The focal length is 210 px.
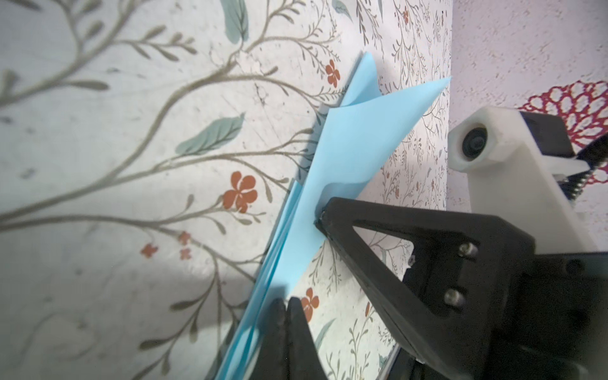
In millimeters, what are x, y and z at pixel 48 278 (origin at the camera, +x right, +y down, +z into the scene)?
(-53, 19, 47)

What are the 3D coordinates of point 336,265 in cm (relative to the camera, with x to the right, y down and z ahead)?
(3.2, 4.6, 13.6)

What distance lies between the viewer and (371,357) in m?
0.19

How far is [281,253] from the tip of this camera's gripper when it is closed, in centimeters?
2.3

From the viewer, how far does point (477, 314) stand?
8.2cm

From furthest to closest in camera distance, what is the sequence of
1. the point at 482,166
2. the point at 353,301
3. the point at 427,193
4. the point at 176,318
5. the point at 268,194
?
the point at 427,193, the point at 353,301, the point at 482,166, the point at 268,194, the point at 176,318

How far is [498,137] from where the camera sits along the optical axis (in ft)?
0.38

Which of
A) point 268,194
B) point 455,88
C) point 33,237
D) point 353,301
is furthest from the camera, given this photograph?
point 455,88

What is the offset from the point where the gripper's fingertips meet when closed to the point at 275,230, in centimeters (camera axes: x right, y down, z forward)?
(-0.4, -3.3, 0.2)

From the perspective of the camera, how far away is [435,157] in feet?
1.16

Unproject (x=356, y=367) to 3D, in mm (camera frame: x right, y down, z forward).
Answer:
(55, 130, 165)

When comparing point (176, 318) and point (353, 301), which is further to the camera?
point (353, 301)

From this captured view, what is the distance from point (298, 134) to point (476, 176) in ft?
0.40

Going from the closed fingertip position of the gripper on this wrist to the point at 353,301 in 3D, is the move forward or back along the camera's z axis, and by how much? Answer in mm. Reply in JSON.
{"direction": "forward", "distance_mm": 62}

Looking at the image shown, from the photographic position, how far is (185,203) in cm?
6.8

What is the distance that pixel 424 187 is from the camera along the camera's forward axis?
0.993 ft

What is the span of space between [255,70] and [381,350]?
0.813 ft

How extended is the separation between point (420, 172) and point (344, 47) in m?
0.22

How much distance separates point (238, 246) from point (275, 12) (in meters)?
0.09

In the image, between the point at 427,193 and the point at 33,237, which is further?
the point at 427,193

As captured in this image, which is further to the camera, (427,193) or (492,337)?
(427,193)

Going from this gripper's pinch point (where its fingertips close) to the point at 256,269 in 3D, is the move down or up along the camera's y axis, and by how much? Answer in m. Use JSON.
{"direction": "up", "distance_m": 0.019}

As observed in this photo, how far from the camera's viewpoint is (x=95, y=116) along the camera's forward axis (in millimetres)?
52

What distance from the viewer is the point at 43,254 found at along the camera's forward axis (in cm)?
4.6

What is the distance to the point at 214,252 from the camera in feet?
0.25

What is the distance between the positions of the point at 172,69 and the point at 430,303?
132mm

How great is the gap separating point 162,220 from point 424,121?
1.078ft
